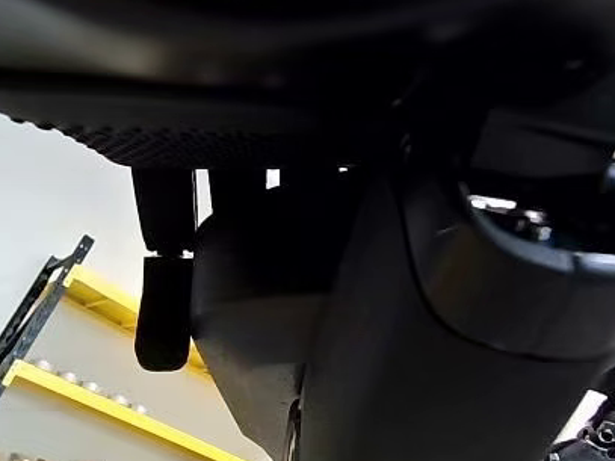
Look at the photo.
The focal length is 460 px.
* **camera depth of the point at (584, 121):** 59 mm
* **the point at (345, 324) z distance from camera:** 76 mm
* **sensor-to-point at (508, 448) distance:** 72 mm
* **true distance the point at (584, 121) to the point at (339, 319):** 44 mm
